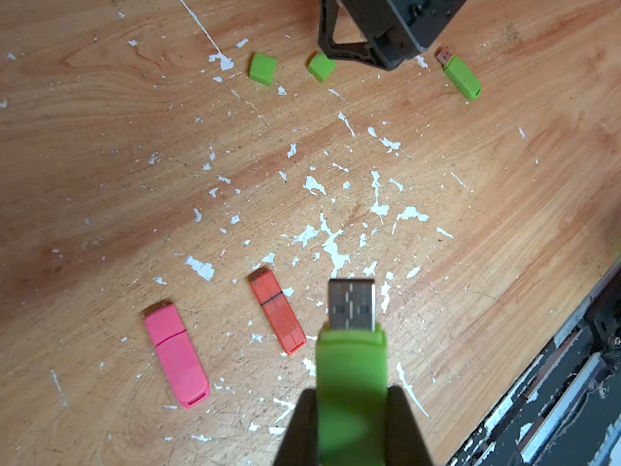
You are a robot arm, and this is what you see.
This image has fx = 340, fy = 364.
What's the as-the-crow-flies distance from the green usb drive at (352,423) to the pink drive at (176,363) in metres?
0.169
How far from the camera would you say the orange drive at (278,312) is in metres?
0.245
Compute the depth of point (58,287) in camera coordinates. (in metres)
0.221
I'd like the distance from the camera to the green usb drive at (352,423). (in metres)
0.087
